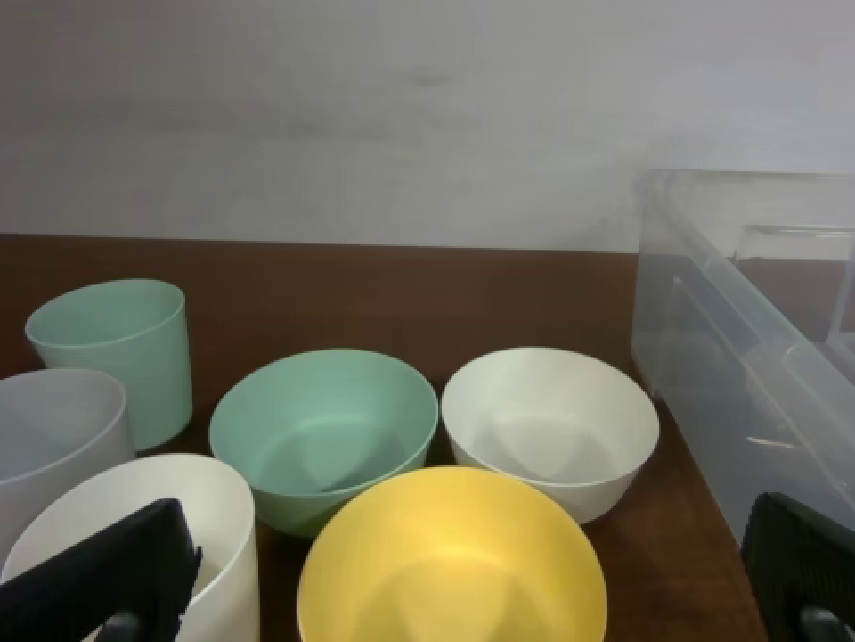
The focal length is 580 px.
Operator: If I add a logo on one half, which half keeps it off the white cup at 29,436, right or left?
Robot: right
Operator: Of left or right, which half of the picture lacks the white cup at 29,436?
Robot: right
